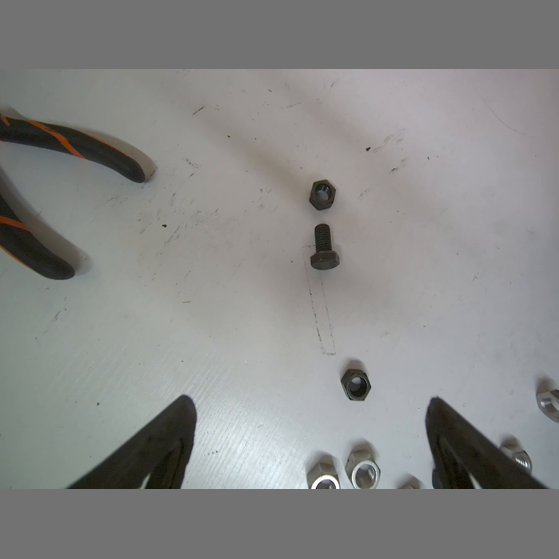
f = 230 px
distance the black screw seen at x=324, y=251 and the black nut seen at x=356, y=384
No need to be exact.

4 inches or so.

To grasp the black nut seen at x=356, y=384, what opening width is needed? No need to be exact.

1 inch wide.

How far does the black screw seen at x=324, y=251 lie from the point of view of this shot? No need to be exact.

Its depth is about 7 inches.

